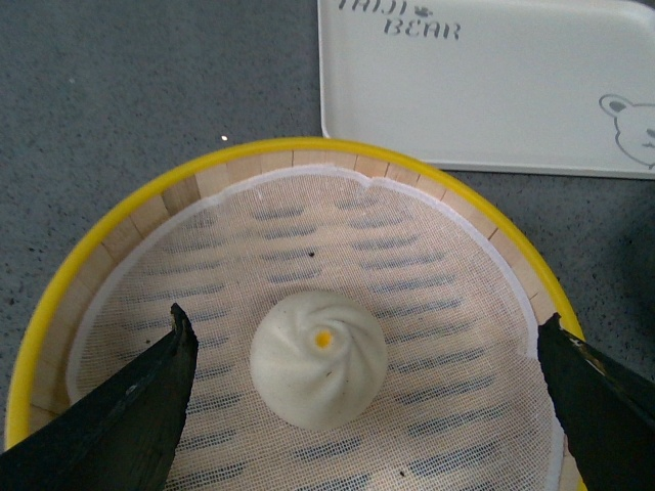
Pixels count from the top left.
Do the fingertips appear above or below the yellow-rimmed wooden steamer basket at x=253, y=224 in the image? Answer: below
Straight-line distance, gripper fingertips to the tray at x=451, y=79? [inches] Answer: roughly 12.8 inches
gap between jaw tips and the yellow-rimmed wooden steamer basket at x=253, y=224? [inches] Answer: roughly 5.2 inches
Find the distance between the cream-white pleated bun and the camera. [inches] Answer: roughly 6.1 inches
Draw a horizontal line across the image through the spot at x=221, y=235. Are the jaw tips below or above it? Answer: below
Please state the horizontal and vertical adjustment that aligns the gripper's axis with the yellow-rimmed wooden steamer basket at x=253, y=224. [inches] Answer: left: 1.9 inches and down: 1.1 inches
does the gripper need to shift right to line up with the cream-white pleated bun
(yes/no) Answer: no
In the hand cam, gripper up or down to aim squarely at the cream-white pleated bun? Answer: down
